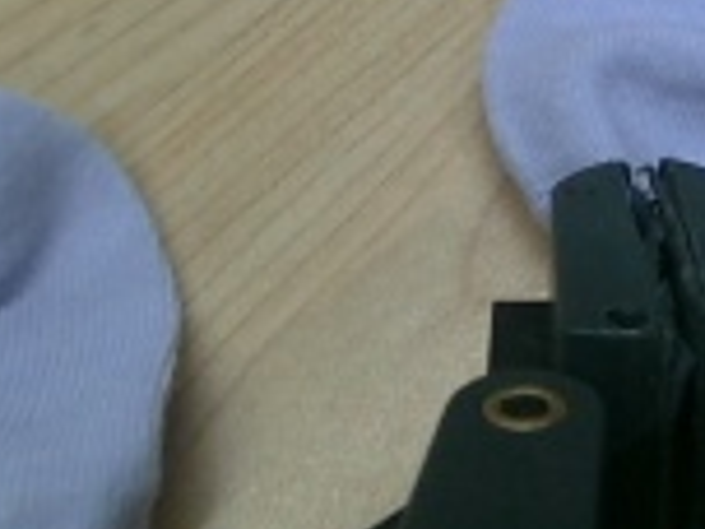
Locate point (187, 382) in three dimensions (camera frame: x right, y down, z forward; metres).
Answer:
(-0.017, 0.013, 0.115)

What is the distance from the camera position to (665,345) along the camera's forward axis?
0.241ft

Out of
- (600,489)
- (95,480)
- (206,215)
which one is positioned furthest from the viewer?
(206,215)

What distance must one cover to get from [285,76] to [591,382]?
0.219ft

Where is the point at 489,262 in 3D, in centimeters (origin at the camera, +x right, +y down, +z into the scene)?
(1.6, 0.0, 11.4)

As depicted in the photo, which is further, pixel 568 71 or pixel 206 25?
pixel 206 25

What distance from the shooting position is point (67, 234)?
118 millimetres

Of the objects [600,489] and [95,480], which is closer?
[600,489]

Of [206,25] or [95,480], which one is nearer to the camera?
[95,480]

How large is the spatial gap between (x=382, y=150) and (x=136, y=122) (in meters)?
0.030

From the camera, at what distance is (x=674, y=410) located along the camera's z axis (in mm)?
76

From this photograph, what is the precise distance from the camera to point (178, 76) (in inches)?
5.04

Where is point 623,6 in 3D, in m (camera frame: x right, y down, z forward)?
(0.030, -0.029, 0.107)

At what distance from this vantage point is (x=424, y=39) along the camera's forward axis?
0.126 m

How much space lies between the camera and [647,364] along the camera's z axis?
0.072 meters

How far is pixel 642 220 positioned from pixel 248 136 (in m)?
0.054

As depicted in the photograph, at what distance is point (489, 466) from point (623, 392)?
0.015 m

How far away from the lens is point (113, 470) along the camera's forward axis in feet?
0.326

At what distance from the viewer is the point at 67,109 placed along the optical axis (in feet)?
0.421

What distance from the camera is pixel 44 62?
131mm

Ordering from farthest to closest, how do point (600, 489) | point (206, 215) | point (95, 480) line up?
point (206, 215), point (95, 480), point (600, 489)

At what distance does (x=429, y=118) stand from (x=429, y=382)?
0.032 meters
